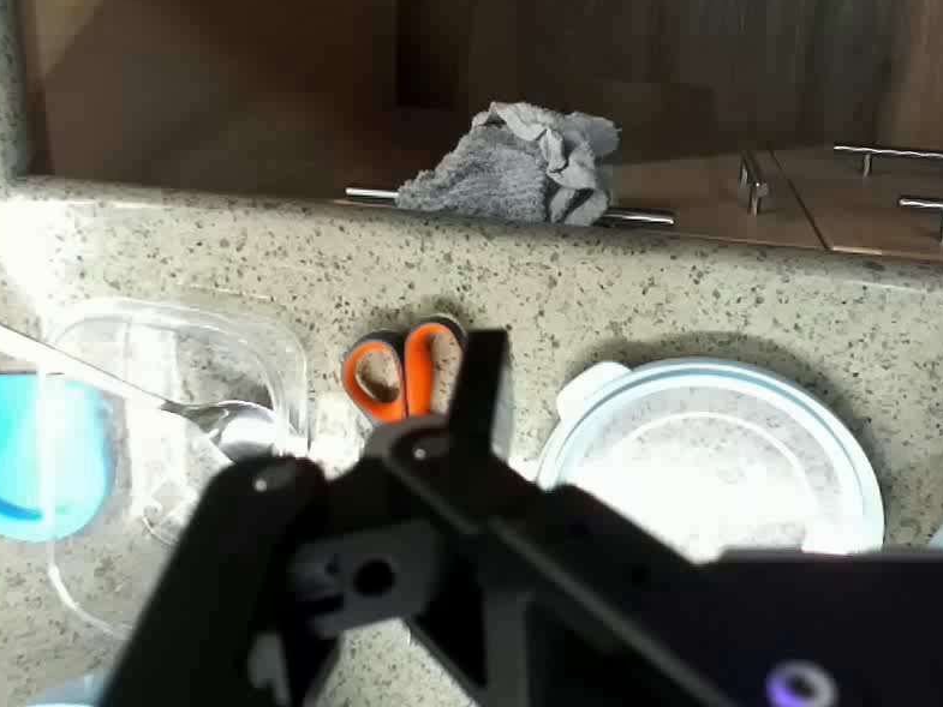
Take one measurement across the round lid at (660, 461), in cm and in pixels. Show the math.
Physical size: about 16.9 cm
Edges: (541, 469), (860, 450)
Size in the image = sqrt((860 - 541)^2 + (469 - 450)^2) = 320 px
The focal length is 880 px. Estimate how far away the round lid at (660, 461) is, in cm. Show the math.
Depth = focal length * physical size / size in the image = 880 * 16.9 / 320 = 46.5 cm
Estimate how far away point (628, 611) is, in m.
0.080
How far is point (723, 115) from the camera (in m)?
1.257
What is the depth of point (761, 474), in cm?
47.5
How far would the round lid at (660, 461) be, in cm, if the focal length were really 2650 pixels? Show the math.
Depth = focal length * physical size / size in the image = 2650 * 16.9 / 320 = 140.0 cm
